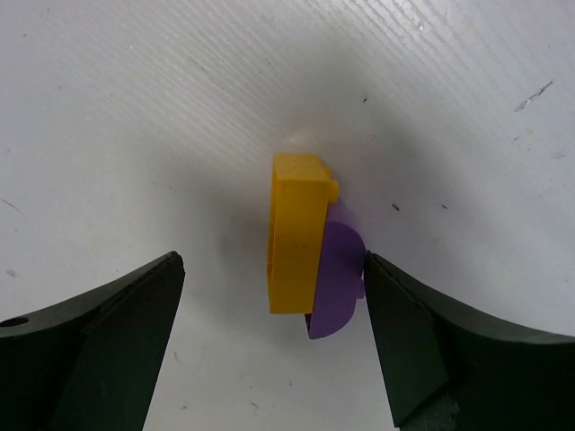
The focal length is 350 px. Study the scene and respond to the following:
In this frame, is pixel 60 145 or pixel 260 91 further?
pixel 60 145

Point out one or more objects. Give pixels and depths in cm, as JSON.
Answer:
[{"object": "rounded purple brick", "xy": [340, 278], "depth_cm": 15.1}, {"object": "yellow brick", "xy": [298, 233], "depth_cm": 14.0}]

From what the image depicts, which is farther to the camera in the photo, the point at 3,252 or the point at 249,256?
the point at 3,252

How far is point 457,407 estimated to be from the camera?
70 mm

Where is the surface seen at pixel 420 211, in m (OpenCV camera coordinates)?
(0.063, -0.004, 0.165)

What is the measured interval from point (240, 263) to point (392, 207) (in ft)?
0.280

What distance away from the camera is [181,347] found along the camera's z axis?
231 millimetres

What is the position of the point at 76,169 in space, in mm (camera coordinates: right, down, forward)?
(-109, -27, 180)

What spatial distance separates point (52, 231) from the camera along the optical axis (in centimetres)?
20.1

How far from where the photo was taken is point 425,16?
0.427ft

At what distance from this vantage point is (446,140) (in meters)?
0.149

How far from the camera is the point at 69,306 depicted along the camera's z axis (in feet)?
0.284

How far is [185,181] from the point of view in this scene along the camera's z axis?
17.5 cm

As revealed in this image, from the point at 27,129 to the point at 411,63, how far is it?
183mm

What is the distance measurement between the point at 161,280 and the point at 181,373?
0.151m

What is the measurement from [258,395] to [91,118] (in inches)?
7.92

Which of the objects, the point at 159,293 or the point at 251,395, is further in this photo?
the point at 251,395

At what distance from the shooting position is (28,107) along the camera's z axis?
168 mm
